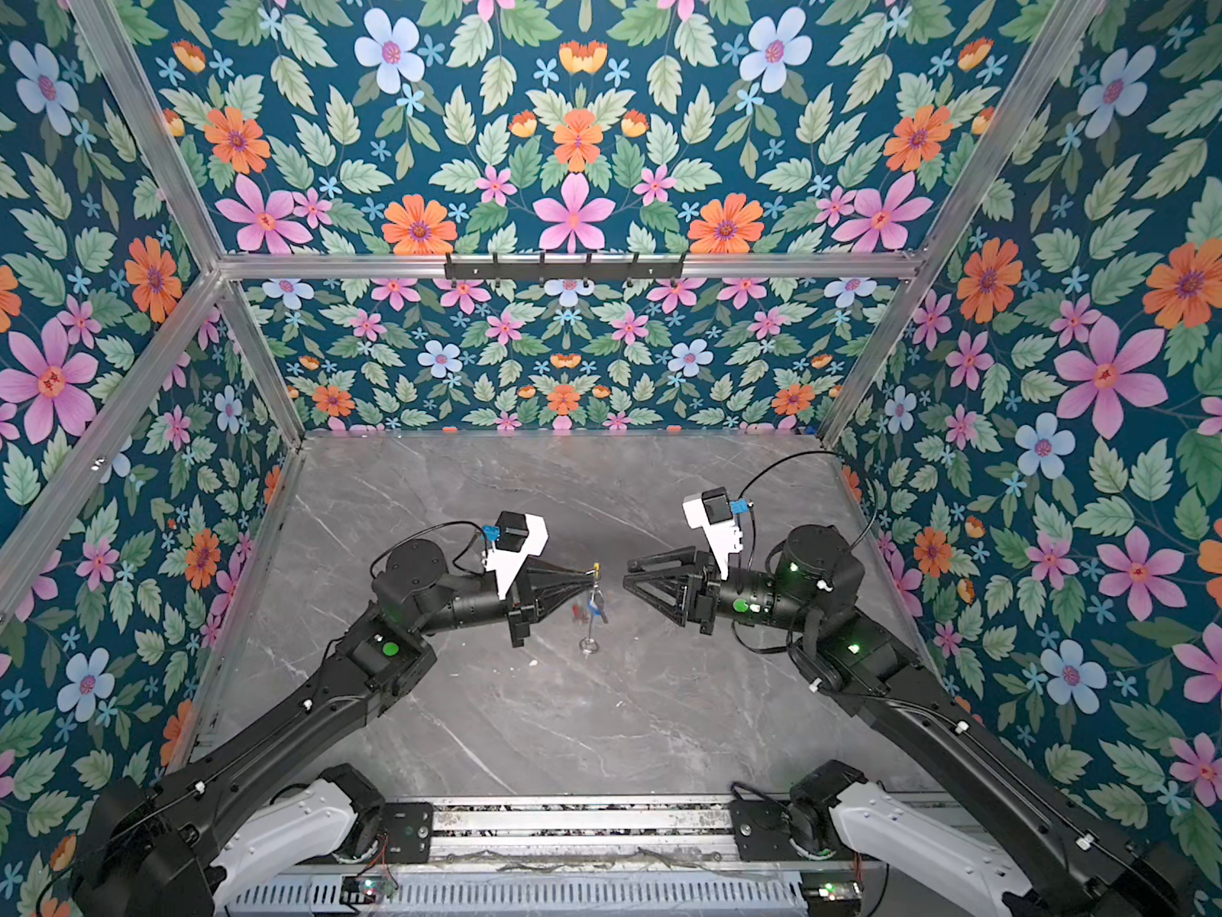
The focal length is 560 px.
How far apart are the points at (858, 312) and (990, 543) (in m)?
0.462
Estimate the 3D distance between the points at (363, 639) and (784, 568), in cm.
42.5
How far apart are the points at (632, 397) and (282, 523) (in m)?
0.764
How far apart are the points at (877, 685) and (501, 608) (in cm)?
36.0
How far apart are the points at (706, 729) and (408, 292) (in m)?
0.883
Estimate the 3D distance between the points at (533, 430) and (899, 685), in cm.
88.4
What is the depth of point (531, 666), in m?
0.907
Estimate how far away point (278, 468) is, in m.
1.225
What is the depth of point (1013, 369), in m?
0.800
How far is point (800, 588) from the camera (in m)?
0.543
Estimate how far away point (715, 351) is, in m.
1.111
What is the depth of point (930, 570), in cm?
97.5
